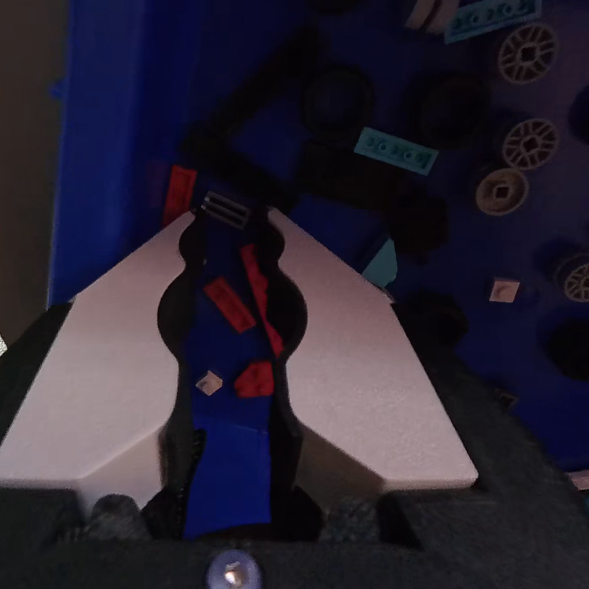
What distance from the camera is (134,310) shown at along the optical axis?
0.090 m

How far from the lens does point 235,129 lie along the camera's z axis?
0.448 ft

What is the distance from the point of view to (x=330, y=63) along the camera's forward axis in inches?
5.18

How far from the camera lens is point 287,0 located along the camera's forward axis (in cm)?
12.2

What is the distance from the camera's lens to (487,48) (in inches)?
5.23

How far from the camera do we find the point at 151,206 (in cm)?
13.3
